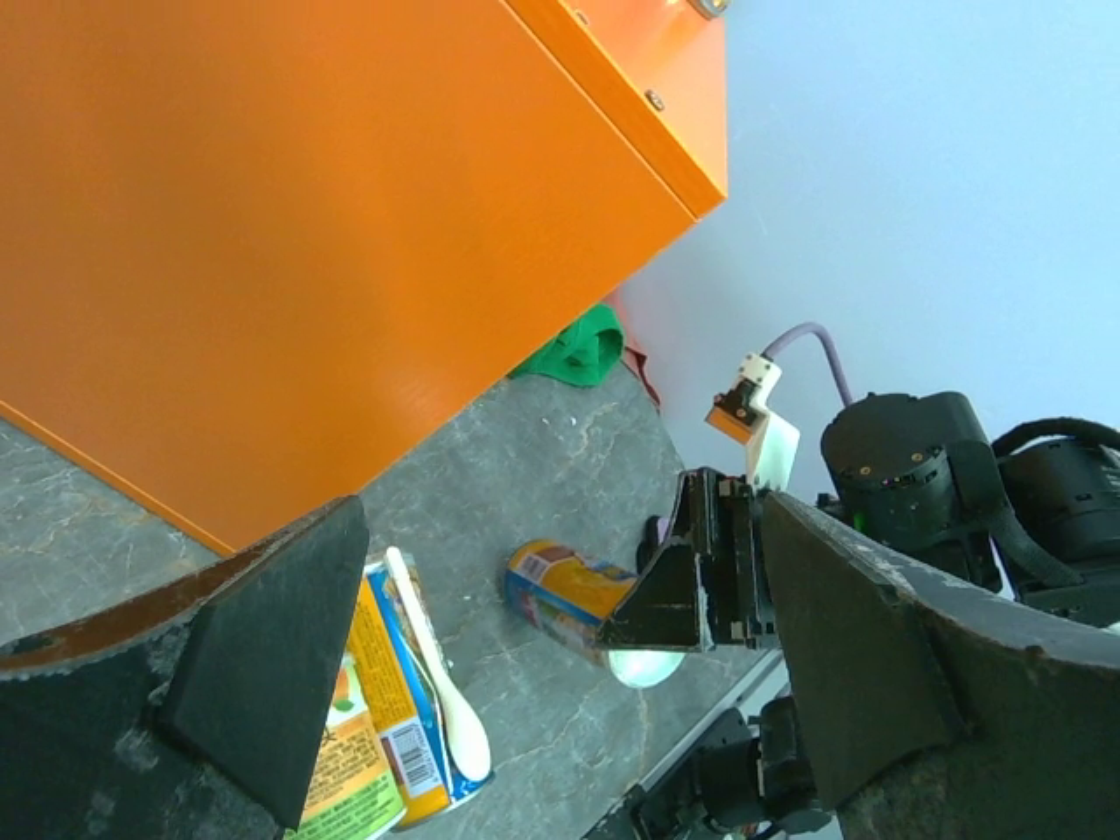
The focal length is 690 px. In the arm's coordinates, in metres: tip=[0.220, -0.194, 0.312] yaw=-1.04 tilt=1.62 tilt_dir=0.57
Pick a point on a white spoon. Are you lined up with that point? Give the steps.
White spoon: at (468, 744)
Spot straight below the gripper: (108, 794)
Error right in the picture ~ 0.143 m
Error up in the picture ~ 0.034 m
Picture right, in the arm's axes = (cos(yaw), sin(yaw)) = (cos(-1.04), sin(-1.04)) = (0.506, -0.862)
Picture up, in the arm's axes = (-sin(yaw), cos(yaw)) = (0.862, 0.506)
Move = error right * picture right + error up * picture up = 0.143 * (0.506, -0.862) + 0.034 * (0.862, 0.506) = (0.102, -0.106) m
Goal = tip + move = (0.220, -0.194) + (0.102, -0.106) = (0.322, -0.300) m
Length of the move = sqrt(0.102**2 + (-0.106)**2) = 0.147 m
Lined up (within 0.02 m)? 0.147 >= 0.02, so no
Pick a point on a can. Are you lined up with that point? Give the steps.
Can: at (566, 594)
Spot straight below the gripper: (108, 794)
Error right in the picture ~ 0.213 m
Error up in the picture ~ 0.149 m
Picture right, in the arm's axes = (cos(yaw), sin(yaw)) = (cos(-1.04), sin(-1.04)) = (0.506, -0.862)
Picture up, in the arm's axes = (-sin(yaw), cos(yaw)) = (0.862, 0.506)
Move = error right * picture right + error up * picture up = 0.213 * (0.506, -0.862) + 0.149 * (0.862, 0.506) = (0.236, -0.108) m
Goal = tip + move = (0.220, -0.194) + (0.236, -0.108) = (0.456, -0.302) m
Length of the move = sqrt(0.236**2 + (-0.108)**2) = 0.260 m
Lined up (within 0.02 m)? 0.260 >= 0.02, so no
